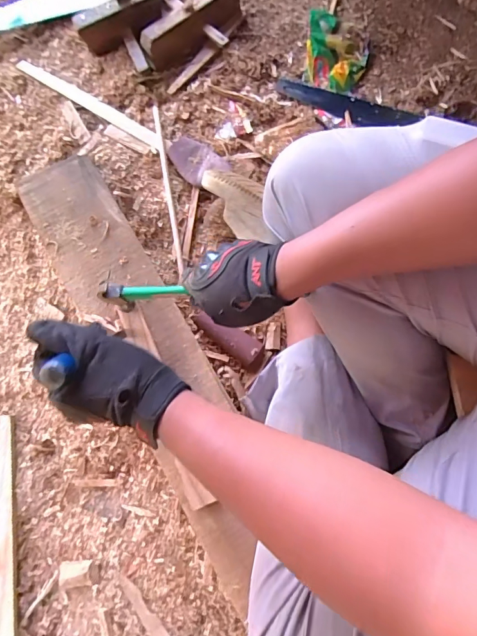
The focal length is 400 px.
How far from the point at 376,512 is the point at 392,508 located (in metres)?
0.01

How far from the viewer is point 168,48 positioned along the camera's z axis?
64.0 centimetres

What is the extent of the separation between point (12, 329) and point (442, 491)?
624mm

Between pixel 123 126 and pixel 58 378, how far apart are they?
47.3 centimetres

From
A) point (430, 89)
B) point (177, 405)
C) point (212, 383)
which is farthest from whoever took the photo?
point (430, 89)

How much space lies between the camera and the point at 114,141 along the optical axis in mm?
631

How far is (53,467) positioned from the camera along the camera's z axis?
64.0cm

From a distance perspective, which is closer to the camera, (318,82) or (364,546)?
(364,546)

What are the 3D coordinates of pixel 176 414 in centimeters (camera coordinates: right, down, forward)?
(-5.5, 8.1, 36.9)

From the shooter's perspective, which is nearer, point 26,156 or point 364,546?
point 364,546

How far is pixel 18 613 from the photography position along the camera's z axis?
2.042 ft

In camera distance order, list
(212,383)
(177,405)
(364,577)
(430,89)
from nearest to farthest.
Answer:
(364,577) → (177,405) → (212,383) → (430,89)

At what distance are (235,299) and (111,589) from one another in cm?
48.0

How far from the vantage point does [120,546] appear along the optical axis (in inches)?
24.77

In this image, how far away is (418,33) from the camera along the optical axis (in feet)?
2.14

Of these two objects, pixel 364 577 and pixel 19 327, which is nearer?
pixel 364 577

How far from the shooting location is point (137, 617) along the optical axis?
618 mm

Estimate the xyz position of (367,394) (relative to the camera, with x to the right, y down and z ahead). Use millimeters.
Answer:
(161, 90, 513)

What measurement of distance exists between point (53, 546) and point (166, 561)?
0.543 ft

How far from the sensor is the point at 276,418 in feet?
1.80

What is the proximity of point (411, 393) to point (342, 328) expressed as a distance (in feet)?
0.38

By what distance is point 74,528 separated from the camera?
637mm

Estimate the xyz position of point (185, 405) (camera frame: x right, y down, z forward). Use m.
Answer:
(-0.048, 0.075, 0.375)
